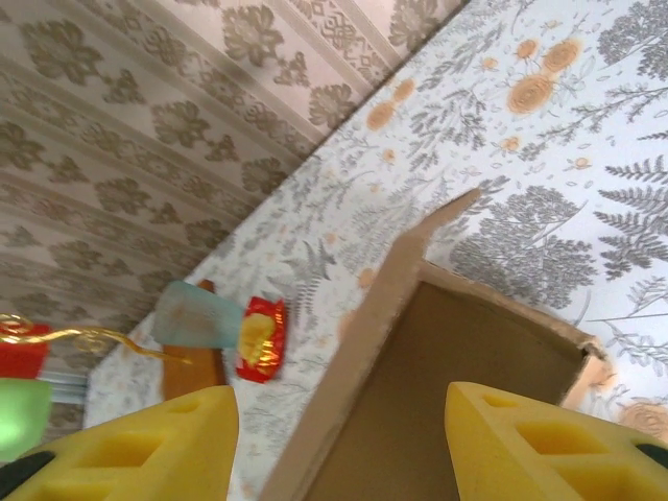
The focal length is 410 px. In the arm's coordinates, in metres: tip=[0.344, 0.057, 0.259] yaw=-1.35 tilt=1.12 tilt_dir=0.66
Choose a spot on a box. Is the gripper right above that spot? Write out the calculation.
Box: at (433, 350)
Spot straight below the gripper: (598, 448)
Error right in the picture ≈ -0.102 m
Error up in the picture ≈ 0.083 m
Picture right, in the arm's axes = (cos(yaw), sin(yaw)) = (cos(-1.35), sin(-1.35)) = (0.219, -0.976)
Picture up, in the arm's axes = (-sin(yaw), cos(yaw)) = (0.976, 0.219)
Move = error right × picture right + error up × picture up = -0.102 × (0.219, -0.976) + 0.083 × (0.976, 0.219) = (0.059, 0.118) m
Goal = tip + move = (0.344, 0.057) + (0.059, 0.118) = (0.403, 0.175) m
Length of the move = √(0.059² + 0.118²) = 0.132 m
Lined up (within 0.02 m)? 0.132 ≥ 0.02, so no
